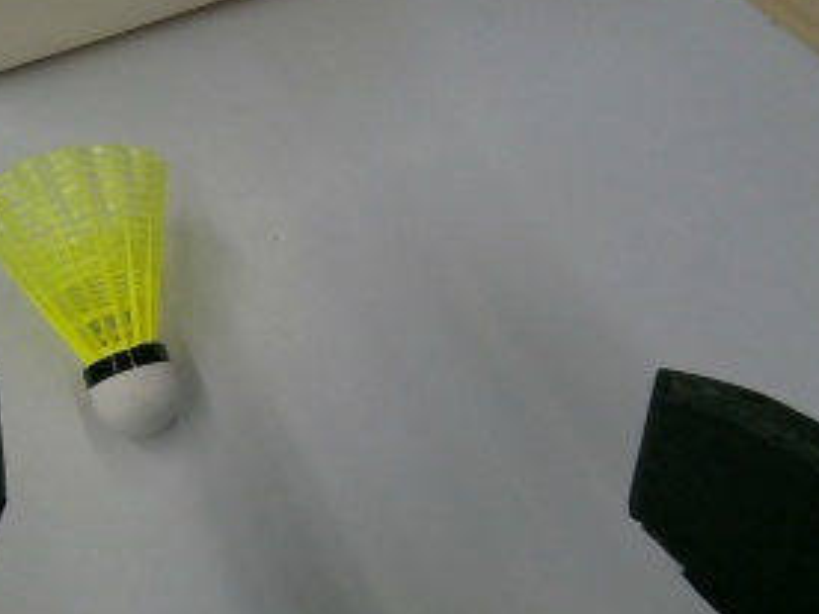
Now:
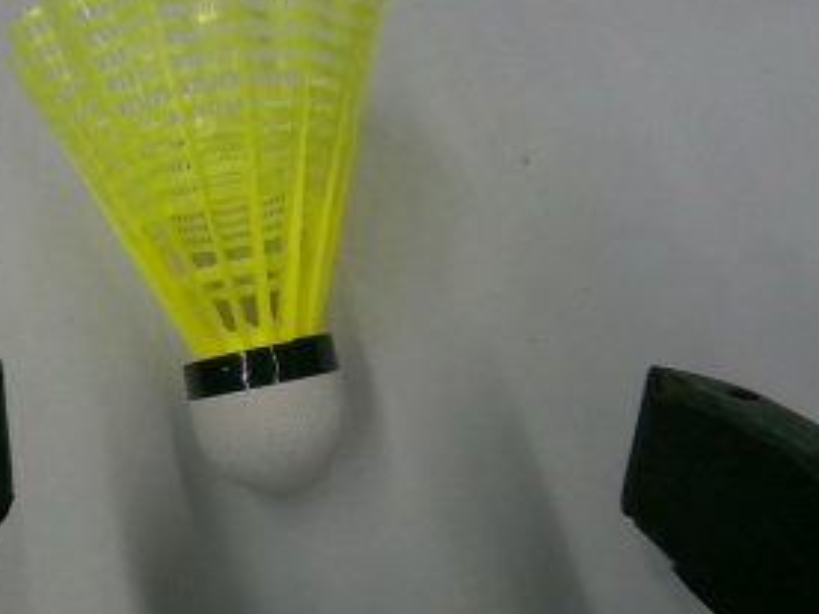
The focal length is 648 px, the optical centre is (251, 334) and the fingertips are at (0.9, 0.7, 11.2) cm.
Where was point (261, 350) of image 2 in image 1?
[123, 352]
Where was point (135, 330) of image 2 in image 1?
[53, 368]
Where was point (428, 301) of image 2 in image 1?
[227, 323]
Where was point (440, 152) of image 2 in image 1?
[225, 240]
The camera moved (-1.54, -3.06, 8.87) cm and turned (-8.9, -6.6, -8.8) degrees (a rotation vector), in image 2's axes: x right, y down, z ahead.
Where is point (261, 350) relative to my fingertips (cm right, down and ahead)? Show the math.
Same point in image 1: (123, 352)
Lens distortion: small
Corrected for the turn = (123, 352) rotated by (8.9, 6.6, 8.8) degrees = (205, 238)
Parallax in y = 238 − 350 = -112 px
Pixels from centre = 238 − 334 = -96 px
Depth = (focal length × move down − pixels from centre × move ahead) / parallax = (648 × (-3.06) − (-96) × 8.87) / (-112) = (-1982.88 − (-851.52)) / (-112) = -1131.36 / (-112) = 10.1 cm
Right of the camera = (x − centre x) × depth / focal length = (261 − 251) × 10.1 / 648 = 0.2 cm
Down from the camera = (y − centre y) × depth / focal length = (350 − 334) × 10.1 / 648 = 0.2 cm
From the fingertips = (right, down, depth) − fingertips = (0.2, 0.2, 10.1) − (0.9, 0.7, 11.2) = (-0.7, -0.5, -1.1) cm
Would the fingertips close on that exact spot? yes
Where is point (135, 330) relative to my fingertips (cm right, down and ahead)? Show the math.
Same point in image 1: (53, 368)
Lens distortion: small
Corrected for the turn = (53, 368) rotated by (8.9, 6.6, 8.8) degrees = (136, 243)
Parallax in y = 243 − 330 = -87 px
Pixels from centre = 243 − 334 = -91 px
Depth = (focal length × move down − pixels from centre × move ahead) / parallax = (648 × (-3.06) − (-91) × 8.87) / (-87) = (-1982.88 − (-807.17)) / (-87) = -1175.71 / (-87) = 13.5 cm
Right of the camera = (x − centre x) × depth / focal length = (135 − 251) × 13.5 / 648 = -2.4 cm
Down from the camera = (y − centre y) × depth / focal length = (330 − 334) × 13.5 / 648 = -0.1 cm
From the fingertips = (right, down, depth) − fingertips = (-2.4, -0.1, 13.5) − (0.9, 0.7, 11.2) = (-3.3, -0.8, 2.3) cm
Would the fingertips close on that exact spot? no
